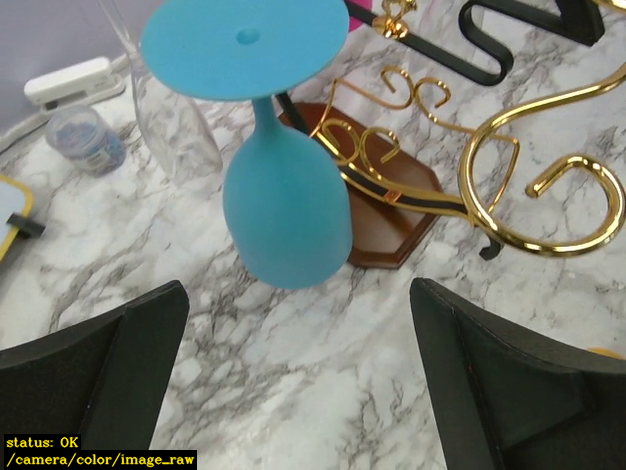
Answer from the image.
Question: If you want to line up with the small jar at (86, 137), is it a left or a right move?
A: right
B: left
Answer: B

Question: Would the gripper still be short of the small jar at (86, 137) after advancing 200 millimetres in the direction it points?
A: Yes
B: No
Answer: A

